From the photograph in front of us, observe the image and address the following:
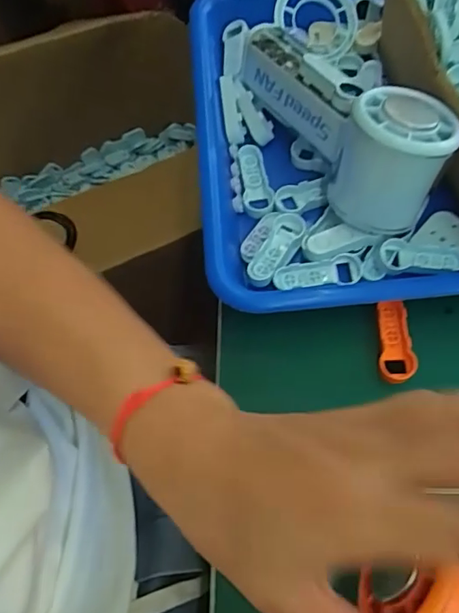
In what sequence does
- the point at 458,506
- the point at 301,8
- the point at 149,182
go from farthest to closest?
the point at 149,182 → the point at 301,8 → the point at 458,506

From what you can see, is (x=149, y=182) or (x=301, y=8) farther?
(x=149, y=182)

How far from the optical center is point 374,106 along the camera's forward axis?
0.270 metres

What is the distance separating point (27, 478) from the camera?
0.240m

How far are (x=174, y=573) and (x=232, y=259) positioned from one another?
19.1 centimetres

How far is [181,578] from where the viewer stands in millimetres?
301

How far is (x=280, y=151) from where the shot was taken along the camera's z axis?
13.68 inches

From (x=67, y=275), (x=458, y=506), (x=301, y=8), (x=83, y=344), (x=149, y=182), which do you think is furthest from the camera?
(x=149, y=182)

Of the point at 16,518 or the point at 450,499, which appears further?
the point at 16,518

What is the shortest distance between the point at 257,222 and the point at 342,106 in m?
0.080

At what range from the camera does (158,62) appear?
711 mm

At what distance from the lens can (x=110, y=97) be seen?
0.775 m

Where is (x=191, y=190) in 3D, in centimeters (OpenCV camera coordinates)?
(-4.9, -15.0, 69.9)

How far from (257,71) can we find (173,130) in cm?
56.1

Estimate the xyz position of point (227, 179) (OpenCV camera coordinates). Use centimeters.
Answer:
(-0.1, -7.9, 33.4)

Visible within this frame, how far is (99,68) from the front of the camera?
2.389ft

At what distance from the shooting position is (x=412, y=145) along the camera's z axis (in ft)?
0.825

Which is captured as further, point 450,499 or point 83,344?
point 83,344

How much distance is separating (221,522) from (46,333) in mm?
124

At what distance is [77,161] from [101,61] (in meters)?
0.194

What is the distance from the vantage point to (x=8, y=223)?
0.254 metres

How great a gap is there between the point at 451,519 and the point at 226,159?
10.44 inches

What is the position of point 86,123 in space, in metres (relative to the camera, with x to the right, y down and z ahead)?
(-0.215, -0.275, 0.824)
